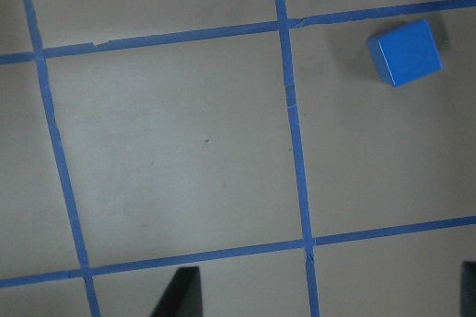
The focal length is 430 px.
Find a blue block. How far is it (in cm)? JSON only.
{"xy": [403, 52], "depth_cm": 39.6}
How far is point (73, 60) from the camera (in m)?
0.429
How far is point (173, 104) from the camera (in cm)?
44.3
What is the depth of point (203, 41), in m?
0.433
